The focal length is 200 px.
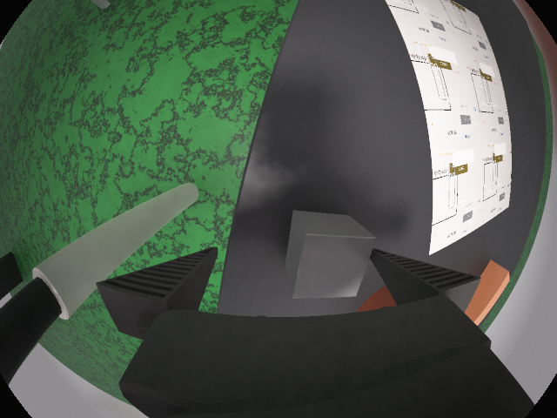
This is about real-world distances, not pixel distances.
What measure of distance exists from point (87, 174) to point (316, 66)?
120.3 centimetres

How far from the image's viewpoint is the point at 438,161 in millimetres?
135

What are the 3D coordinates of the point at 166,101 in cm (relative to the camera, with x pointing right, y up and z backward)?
(-47.3, 45.5, -67.5)

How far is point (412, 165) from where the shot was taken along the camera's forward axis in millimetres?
135

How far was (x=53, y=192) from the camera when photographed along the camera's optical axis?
70.2 centimetres

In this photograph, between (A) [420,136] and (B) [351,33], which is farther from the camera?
(A) [420,136]

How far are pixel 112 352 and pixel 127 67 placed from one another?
2.325 meters

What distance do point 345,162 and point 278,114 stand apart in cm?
5.5

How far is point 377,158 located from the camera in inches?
5.18

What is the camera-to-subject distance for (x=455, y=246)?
0.164m

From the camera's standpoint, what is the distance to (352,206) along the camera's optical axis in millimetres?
140

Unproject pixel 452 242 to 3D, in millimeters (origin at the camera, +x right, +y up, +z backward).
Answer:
(193, -37, -162)

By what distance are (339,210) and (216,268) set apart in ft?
2.889

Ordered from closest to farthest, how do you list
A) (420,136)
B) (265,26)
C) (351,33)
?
(351,33), (420,136), (265,26)

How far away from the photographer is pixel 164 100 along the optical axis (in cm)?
67.2

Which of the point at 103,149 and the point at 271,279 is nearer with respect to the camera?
the point at 271,279

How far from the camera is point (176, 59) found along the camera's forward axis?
62.2 centimetres
